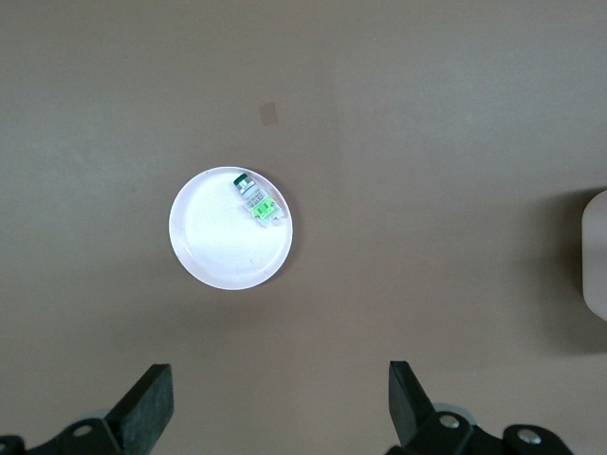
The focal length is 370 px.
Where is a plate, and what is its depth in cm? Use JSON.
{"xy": [222, 245], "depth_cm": 56.4}
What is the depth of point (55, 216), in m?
0.57
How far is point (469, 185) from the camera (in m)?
0.54
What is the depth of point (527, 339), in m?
0.57
